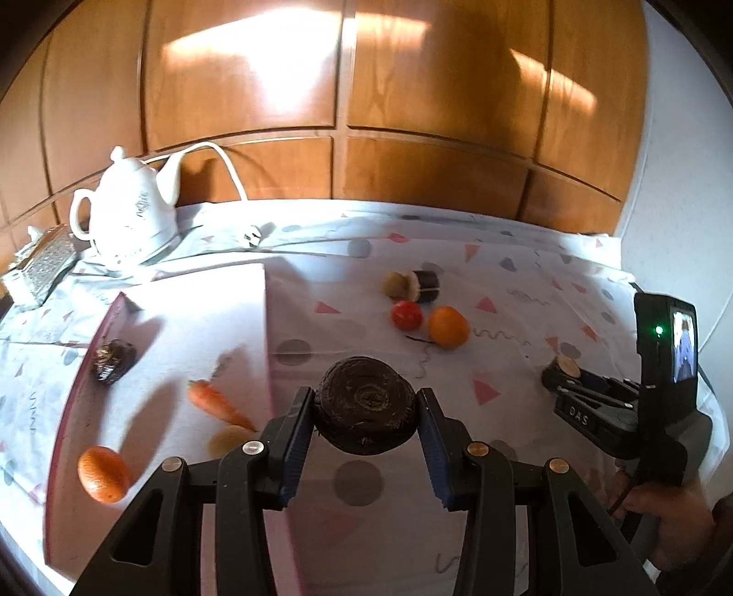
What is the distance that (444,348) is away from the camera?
254 millimetres

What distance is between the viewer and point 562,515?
44 mm

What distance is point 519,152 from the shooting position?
1.373 feet

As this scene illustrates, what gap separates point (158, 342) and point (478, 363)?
1.004ft

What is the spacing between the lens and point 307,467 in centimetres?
15.7

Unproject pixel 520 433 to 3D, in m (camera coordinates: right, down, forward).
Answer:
(0.124, 0.090, 0.185)

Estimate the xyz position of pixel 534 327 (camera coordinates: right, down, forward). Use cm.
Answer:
(20.4, 0.9, 29.2)

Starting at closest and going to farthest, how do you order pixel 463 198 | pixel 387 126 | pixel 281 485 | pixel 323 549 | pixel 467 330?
1. pixel 281 485
2. pixel 323 549
3. pixel 467 330
4. pixel 387 126
5. pixel 463 198

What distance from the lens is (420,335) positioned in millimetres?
264

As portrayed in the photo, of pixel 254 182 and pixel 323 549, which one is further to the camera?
pixel 254 182

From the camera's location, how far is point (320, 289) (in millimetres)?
305

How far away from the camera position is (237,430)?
148mm

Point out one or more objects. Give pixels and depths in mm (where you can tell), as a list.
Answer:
- white teapot (133,215): 277 mm
- tomato (407,315): 261 mm
- silvery box (44,263)
- white mat (151,321): 240 mm
- carrot (216,404): 165 mm
- dark cut cylinder (425,285): 287 mm

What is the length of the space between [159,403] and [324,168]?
43.3cm

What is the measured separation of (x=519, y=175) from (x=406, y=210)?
0.256m

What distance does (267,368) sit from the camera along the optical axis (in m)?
0.211

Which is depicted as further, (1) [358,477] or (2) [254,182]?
(2) [254,182]

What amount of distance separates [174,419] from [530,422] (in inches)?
11.03
